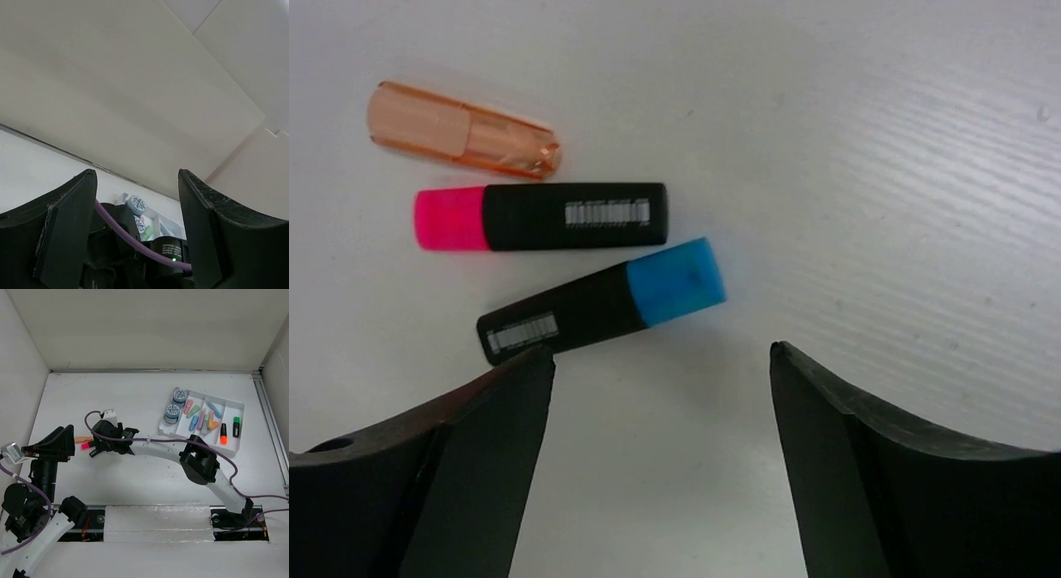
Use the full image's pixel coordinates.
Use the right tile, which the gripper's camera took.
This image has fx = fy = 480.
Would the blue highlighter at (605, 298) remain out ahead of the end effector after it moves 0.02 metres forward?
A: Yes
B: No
A
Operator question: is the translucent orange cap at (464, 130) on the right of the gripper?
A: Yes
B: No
B
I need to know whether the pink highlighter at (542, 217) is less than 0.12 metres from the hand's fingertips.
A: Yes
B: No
A
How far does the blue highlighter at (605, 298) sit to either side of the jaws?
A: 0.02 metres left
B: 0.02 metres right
A
